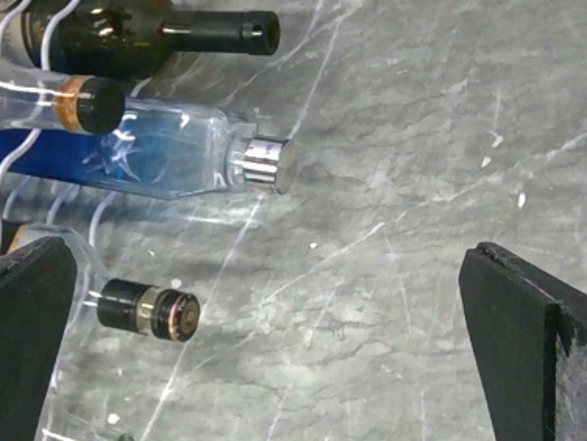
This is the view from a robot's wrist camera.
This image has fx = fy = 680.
So how far away from us is point (275,280) in this picture, in cm? Roughly is fine. Don't use digits.
forty-four centimetres

Let me know the depth of point (514,149). (in cm) Roughly is fine. Don't use digits.
forty-one centimetres

What's the distance from my viewpoint to point (292,61), in cm? Roughly is fine. Don't use digits.
forty-seven centimetres

What is the depth value of point (484,14), in cm? Roughly is fine. Don't use digits.
forty-four centimetres

